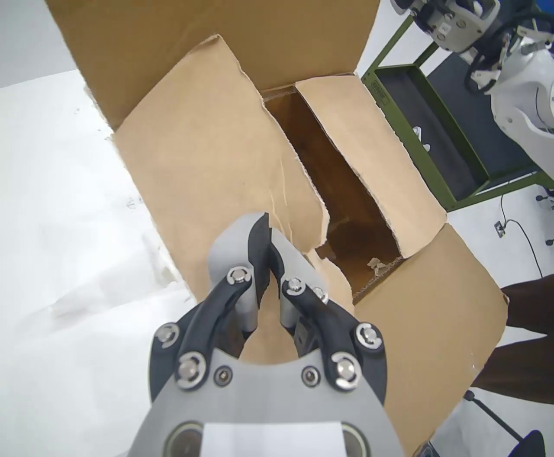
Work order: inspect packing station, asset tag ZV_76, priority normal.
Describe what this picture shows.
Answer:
A grey and black two-fingered gripper reaches toward a partly open brown cardboard box on a white surface, with a green-framed structure and part of a robot arm in the background.
Which is nearer in depth, the point @ <433, 130> or point <95, 415>?
Answer:
Point <95, 415>.
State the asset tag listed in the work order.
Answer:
The asset tag listed is ZV_76.
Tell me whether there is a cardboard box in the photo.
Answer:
Yes, there is a cardboard box with its flaps partly open.
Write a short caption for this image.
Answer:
Robot gripper over a cardboard box
